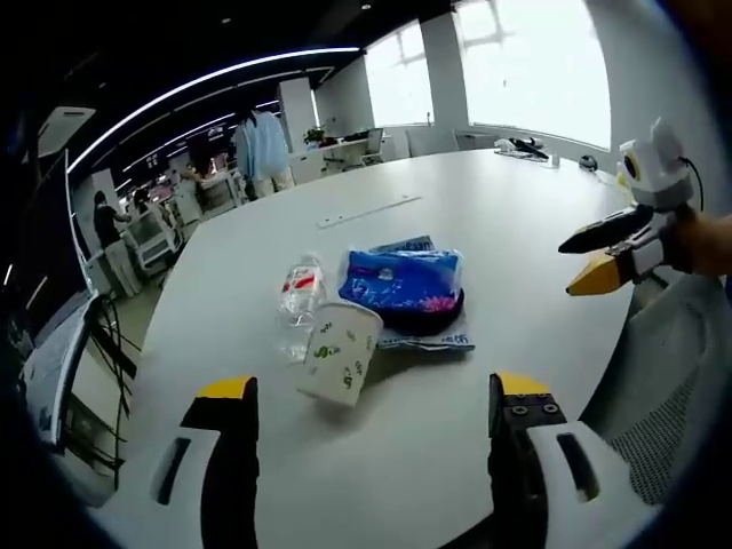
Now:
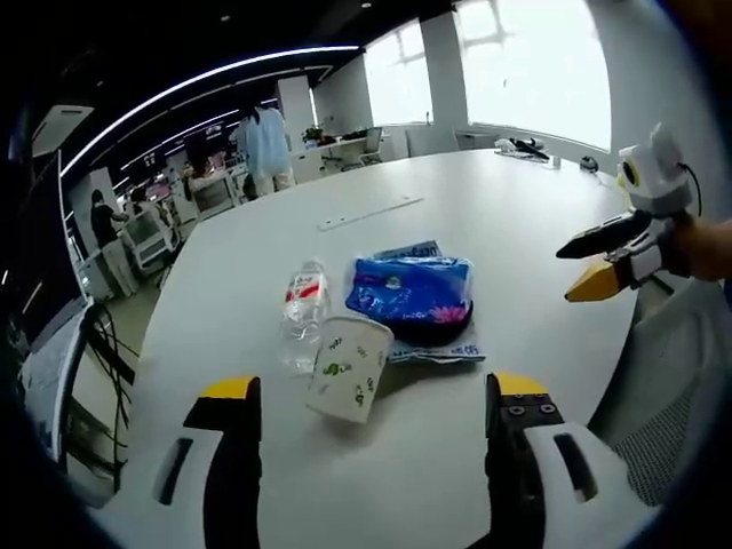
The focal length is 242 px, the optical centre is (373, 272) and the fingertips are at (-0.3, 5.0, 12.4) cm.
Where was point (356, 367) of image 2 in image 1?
[344, 350]
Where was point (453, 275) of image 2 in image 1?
[443, 266]
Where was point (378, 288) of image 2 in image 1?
[371, 279]
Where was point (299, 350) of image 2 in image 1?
[294, 338]
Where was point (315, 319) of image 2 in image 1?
[310, 308]
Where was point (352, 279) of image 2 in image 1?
[346, 270]
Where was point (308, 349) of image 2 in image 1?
[302, 337]
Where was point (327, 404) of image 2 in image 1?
[317, 385]
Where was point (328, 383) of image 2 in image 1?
[318, 366]
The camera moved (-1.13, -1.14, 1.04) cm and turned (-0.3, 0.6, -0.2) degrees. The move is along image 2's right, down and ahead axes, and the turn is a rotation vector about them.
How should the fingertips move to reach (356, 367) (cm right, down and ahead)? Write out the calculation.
Same point in image 1: (344, 350)
Lens distortion: too large to triangulate
Depth by eye: about 17.2 cm
Right of the camera: about -1.3 cm
Down from the camera: about 7.2 cm
From the fingertips = (right, down, depth) - fingertips = (-1.3, 7.2, 17.2) - (-0.3, 5.0, 12.4) = (-1.0, 2.2, 4.8) cm
Would closing now pinch that exact spot? no
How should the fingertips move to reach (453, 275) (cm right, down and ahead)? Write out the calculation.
Same point in image 1: (443, 266)
Lens distortion: small
Corrected for the turn = (443, 266) rotated by (0.3, -0.6, 0.2) degrees = (440, 265)
Shift in x = 440 - 453 = -13 px
Pixels from centre = 440 - 373 = 67 px
Depth = (focal length * move right - pixels from centre * move ahead) / shift = (242 * (-1.13) - 67 * 1.04) / (-13) = (-273.46 - 69.68) / (-13) = -343.14 / (-13) = 26.4 cm
Right of the camera: about 9.1 cm
Down from the camera: about 0.3 cm
From the fingertips = (right, down, depth) - fingertips = (9.1, 0.3, 26.4) - (-0.3, 5.0, 12.4) = (9.4, -4.7, 14.0) cm
Would closing now pinch that exact spot? no
